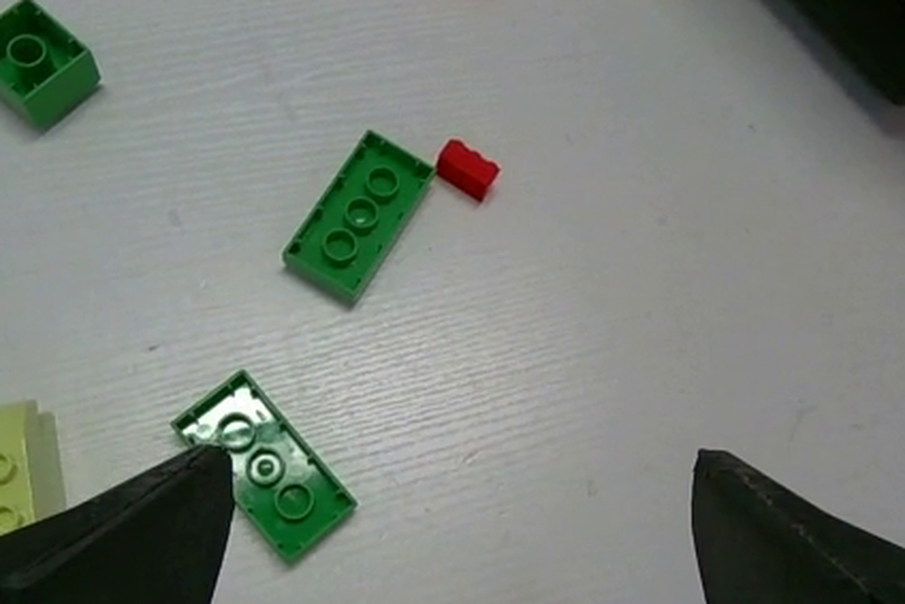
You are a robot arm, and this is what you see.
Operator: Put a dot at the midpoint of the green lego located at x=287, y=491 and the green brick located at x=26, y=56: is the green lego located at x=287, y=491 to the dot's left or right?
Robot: Right
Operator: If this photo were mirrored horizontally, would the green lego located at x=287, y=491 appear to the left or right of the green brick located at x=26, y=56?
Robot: Left
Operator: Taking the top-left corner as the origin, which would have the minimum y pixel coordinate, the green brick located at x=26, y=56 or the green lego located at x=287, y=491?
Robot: The green brick
